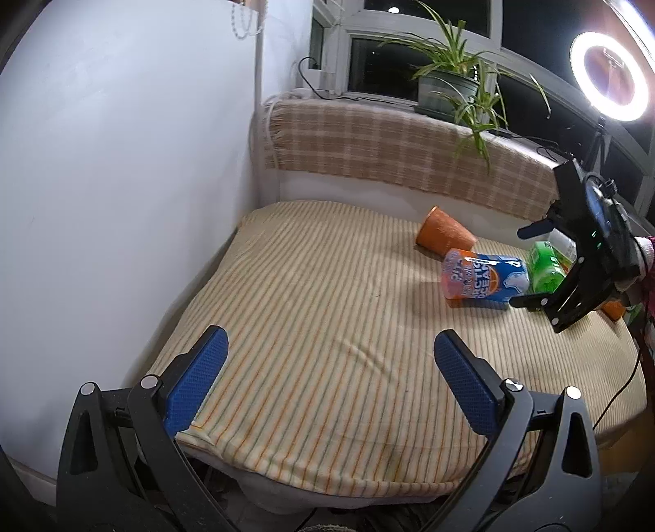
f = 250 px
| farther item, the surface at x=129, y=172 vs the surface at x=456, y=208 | The surface at x=456, y=208 |
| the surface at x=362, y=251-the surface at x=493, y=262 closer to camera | The surface at x=493, y=262 |
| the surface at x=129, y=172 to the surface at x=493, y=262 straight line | 0.43 m |
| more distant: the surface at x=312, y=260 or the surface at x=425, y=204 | The surface at x=425, y=204 |
